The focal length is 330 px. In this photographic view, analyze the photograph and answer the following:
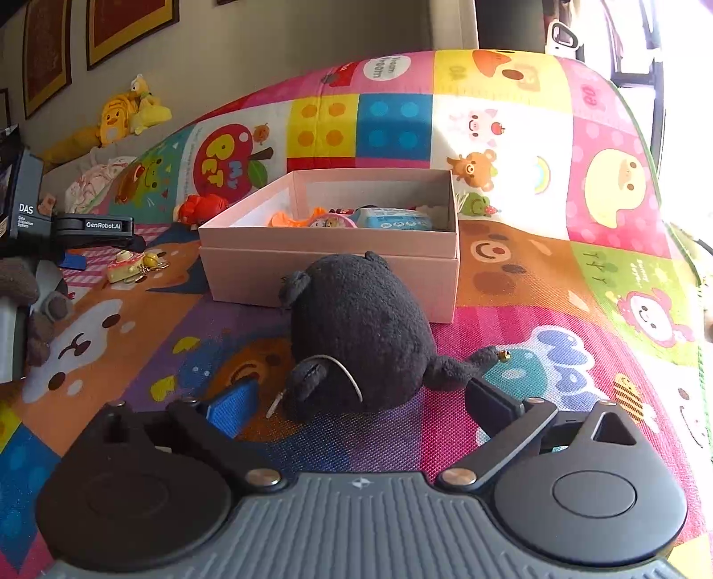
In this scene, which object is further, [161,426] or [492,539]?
[161,426]

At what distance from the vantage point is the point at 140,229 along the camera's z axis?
48.1 cm

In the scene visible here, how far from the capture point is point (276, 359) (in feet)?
0.695

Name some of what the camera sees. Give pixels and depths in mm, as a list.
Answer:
- black plush (361, 330): 150 mm

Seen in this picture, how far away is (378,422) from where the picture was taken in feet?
0.553

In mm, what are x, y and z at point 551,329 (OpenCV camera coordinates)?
(138, 21, 211)

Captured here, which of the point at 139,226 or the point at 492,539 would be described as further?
the point at 139,226

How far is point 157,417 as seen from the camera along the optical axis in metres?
0.073

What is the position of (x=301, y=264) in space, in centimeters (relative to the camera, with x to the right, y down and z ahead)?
(-4.2, -2.6, 22.9)

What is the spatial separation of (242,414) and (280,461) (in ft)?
0.193

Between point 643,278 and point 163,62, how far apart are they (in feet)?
5.935

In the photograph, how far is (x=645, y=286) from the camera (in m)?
0.315

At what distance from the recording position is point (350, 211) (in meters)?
0.365

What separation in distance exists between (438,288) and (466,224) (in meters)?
0.204

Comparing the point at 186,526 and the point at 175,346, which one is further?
the point at 175,346

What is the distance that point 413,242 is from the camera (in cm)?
20.4

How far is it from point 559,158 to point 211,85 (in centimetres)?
136.0

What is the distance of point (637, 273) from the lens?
0.332 metres
